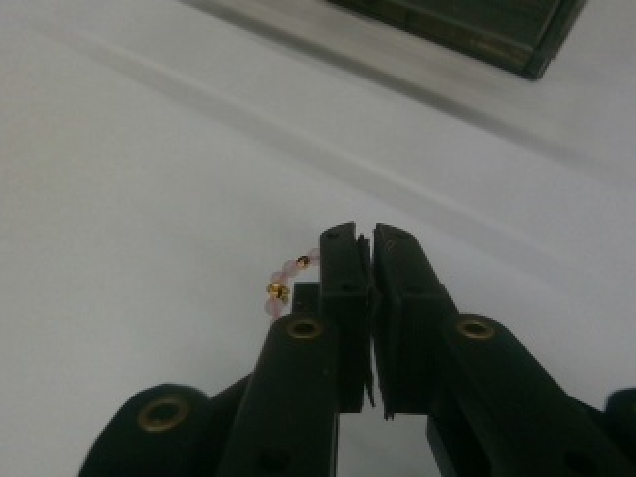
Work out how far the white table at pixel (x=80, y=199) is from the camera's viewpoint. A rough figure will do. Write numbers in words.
One hundred ninety-seven millimetres
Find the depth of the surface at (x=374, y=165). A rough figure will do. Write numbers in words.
Two hundred eight millimetres
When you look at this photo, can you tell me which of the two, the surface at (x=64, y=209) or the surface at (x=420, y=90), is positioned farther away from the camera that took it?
The surface at (x=420, y=90)
